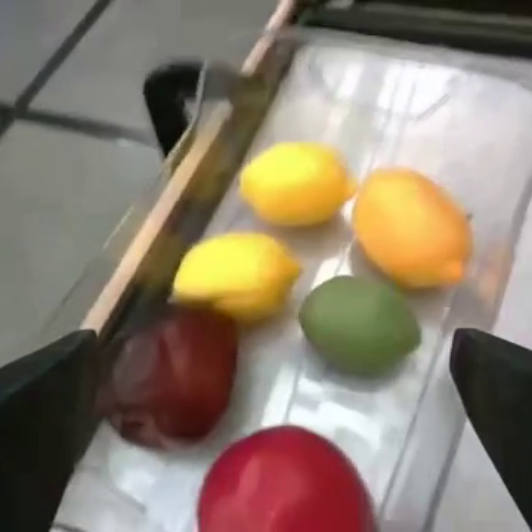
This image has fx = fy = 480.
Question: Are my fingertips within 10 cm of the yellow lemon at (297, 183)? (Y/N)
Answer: N.

